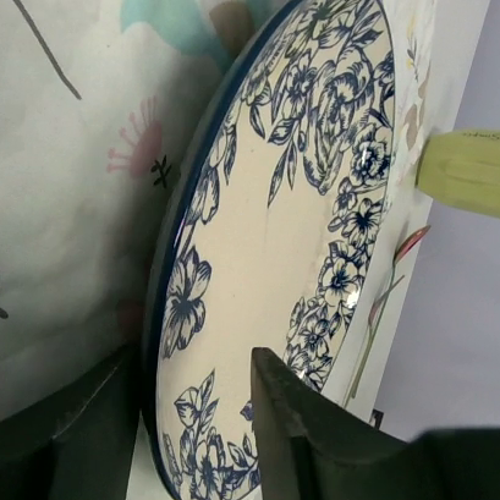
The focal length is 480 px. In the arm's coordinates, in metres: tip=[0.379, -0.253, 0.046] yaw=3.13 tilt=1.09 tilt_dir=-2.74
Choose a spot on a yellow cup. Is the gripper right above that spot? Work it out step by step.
Yellow cup: at (487, 175)
Where the gripper would land: (171, 345)
Gap right in the picture ≈ 0.404 m
Gap up in the picture ≈ -0.027 m, ignoring height (the point only appears above the landing spot because of the viewpoint)
Picture right, in the arm's axes = (cos(yaw), sin(yaw)) = (cos(3.13), sin(3.13)) = (-1.000, 0.012)
Picture up, in the arm's axes = (-sin(yaw), cos(yaw)) = (-0.012, -1.000)
Move = gap right × picture right + gap up × picture up = 0.404 × (-1.000, 0.012) + (-0.027) × (-0.012, -1.000) = (-0.404, 0.032) m
Goal = tip + move = (0.379, -0.253) + (-0.404, 0.032) = (-0.025, -0.221) m
Length of the move = √((-0.404)² + 0.032²) = 0.405 m
Lined up (within 0.02 m)? 0.405 ≥ 0.02, so no
